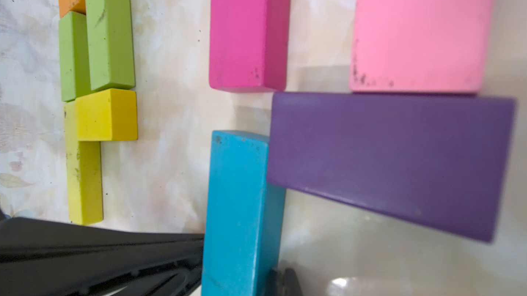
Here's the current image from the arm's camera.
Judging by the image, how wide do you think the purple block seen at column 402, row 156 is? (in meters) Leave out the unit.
0.028

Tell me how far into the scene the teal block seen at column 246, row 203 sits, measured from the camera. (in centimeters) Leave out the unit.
8.7

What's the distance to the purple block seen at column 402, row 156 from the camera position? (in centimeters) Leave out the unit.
6.1

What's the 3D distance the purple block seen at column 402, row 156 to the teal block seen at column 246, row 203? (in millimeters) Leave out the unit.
53

